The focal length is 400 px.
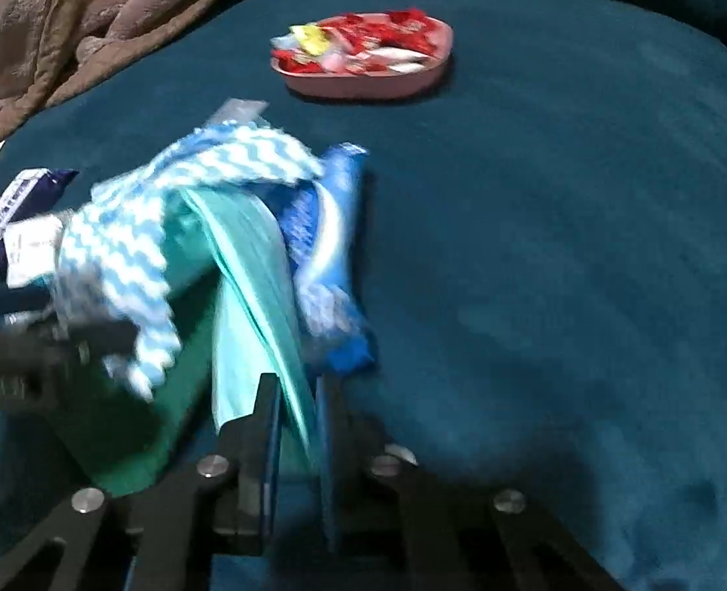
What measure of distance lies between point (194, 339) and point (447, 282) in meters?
0.12

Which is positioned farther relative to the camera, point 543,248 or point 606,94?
point 606,94

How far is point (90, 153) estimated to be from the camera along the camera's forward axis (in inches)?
12.38

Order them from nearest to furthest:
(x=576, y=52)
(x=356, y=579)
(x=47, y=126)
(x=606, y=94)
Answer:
(x=356, y=579), (x=606, y=94), (x=576, y=52), (x=47, y=126)

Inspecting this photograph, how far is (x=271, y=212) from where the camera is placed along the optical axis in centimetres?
17.7

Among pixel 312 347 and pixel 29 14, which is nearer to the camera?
pixel 312 347

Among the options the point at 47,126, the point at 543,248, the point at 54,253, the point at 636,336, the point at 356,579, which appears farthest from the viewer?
the point at 47,126

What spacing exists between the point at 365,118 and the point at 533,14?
0.28 m

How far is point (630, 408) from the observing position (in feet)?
0.48

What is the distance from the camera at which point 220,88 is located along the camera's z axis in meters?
0.33

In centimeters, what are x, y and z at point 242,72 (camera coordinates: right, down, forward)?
(-10.9, -21.8, 33.8)

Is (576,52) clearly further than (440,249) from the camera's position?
Yes

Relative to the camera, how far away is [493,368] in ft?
0.54

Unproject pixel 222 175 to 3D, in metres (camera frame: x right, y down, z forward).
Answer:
(-0.059, -0.052, 0.161)

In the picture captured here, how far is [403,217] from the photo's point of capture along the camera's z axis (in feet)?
0.70

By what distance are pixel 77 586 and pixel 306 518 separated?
11.5 cm

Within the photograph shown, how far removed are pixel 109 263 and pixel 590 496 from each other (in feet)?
0.77

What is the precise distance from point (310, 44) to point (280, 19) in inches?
6.77

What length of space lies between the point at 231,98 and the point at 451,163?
209mm

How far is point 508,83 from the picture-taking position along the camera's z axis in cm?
27.3

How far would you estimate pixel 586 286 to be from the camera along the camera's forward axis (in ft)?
0.59

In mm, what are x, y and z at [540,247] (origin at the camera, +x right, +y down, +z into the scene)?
(92, -24, 194)

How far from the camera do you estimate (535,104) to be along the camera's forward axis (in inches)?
10.09
